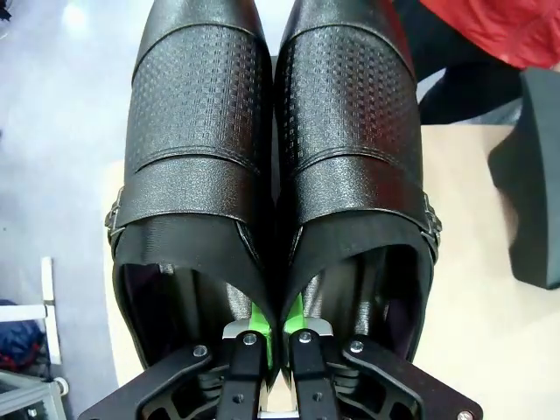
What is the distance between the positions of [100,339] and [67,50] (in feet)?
5.756

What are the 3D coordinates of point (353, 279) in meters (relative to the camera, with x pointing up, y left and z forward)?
(-0.028, -0.033, 0.135)

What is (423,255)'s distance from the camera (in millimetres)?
113

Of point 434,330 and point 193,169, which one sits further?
point 434,330

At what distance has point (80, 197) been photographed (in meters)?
1.331

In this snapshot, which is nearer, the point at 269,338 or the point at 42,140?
the point at 269,338

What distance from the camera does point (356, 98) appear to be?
12.5 cm

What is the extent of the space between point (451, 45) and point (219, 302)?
2.132 feet

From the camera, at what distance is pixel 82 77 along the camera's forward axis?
1.470 meters

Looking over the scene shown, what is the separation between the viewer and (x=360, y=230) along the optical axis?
0.354 feet

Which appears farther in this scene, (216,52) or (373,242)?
(216,52)

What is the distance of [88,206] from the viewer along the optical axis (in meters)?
1.322

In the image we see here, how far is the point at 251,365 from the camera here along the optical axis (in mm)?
92

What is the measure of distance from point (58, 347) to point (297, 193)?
1.620 m

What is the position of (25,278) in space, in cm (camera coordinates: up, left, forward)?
(-33.1, 131.4, 124.6)

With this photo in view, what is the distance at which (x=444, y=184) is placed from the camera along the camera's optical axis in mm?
346

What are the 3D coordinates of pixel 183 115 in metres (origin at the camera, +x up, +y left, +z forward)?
(0.040, 0.039, 0.121)

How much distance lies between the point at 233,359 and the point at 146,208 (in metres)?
0.061

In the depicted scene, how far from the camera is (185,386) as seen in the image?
3.59 inches

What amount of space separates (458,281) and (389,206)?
279 millimetres

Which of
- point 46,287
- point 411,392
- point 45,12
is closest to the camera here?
point 411,392

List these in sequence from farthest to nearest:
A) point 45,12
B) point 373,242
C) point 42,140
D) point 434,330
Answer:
point 45,12 → point 42,140 → point 434,330 → point 373,242

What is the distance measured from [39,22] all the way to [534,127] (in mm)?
2932
